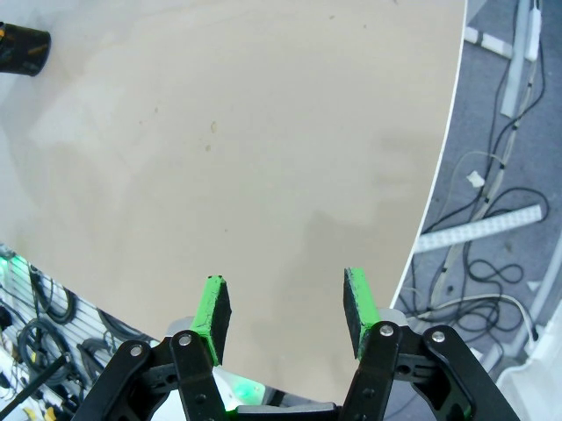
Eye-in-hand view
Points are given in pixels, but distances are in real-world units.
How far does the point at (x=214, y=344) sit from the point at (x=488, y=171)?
124.1 centimetres
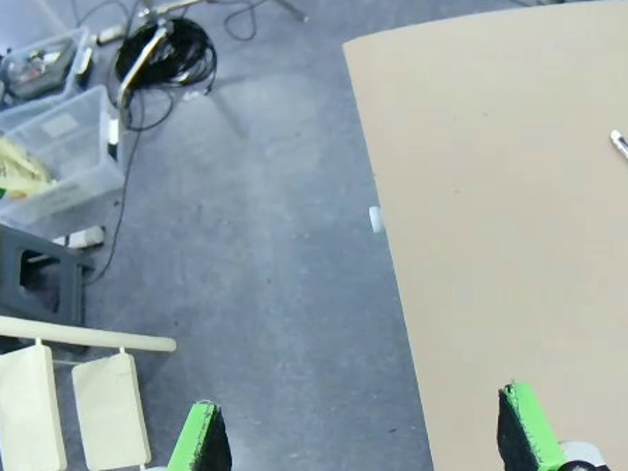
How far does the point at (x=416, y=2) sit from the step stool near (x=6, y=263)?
161.8 centimetres
